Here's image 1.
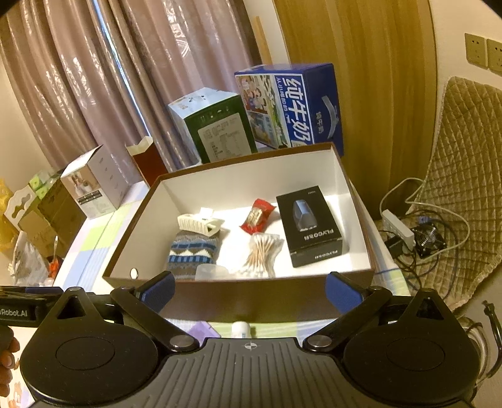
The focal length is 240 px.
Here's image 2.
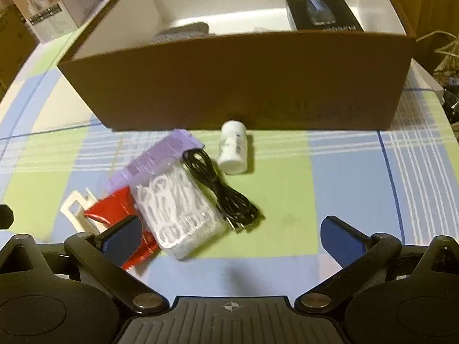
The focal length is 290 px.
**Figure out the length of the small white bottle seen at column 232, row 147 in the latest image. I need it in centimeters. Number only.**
5.4

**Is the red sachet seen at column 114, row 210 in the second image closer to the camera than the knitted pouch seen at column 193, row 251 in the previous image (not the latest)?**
yes

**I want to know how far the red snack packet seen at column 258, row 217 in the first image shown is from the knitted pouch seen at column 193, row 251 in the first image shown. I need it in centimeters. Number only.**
12.8

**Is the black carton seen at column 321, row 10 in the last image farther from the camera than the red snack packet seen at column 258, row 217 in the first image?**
no

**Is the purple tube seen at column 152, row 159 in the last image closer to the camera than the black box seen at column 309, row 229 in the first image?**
yes

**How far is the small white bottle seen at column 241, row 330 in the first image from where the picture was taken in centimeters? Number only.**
27.7

